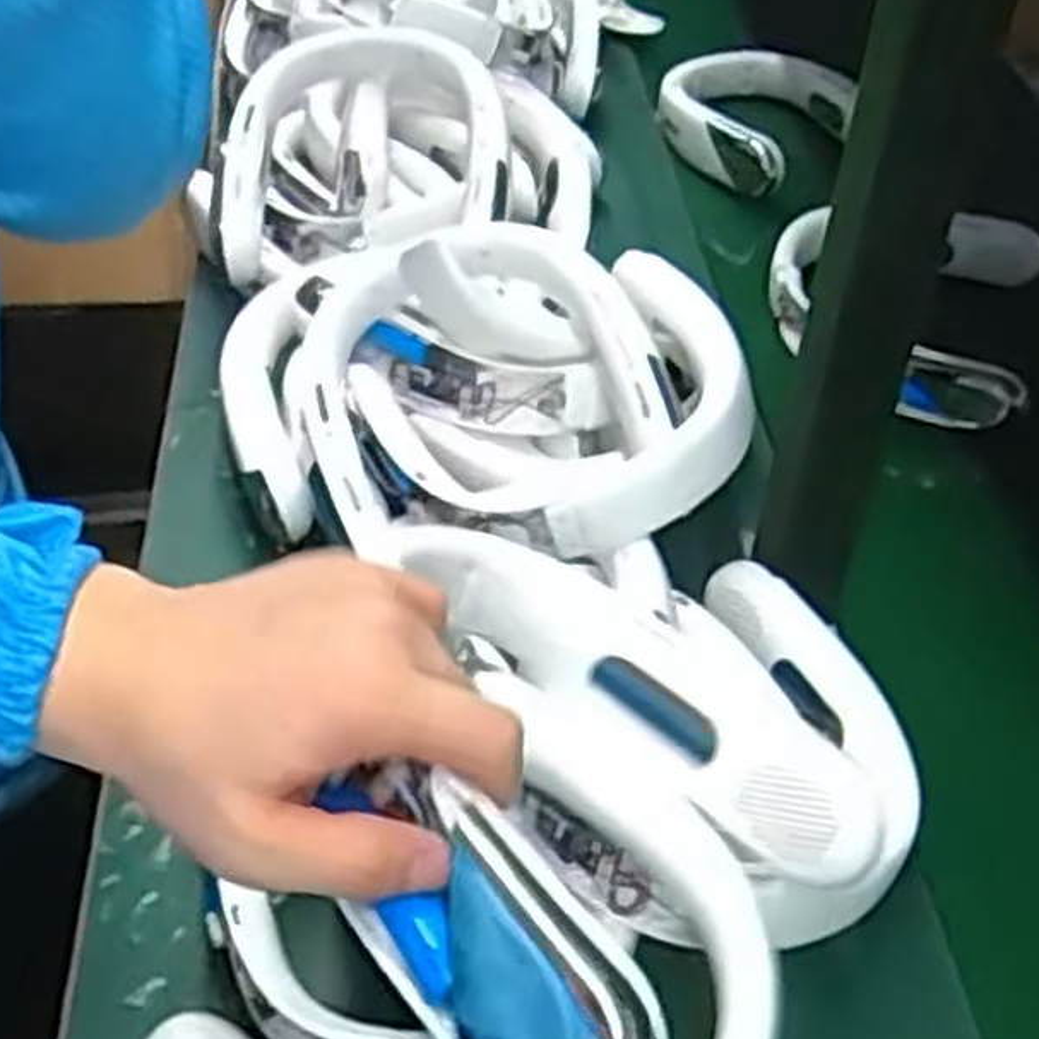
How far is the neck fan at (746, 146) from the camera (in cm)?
119.9
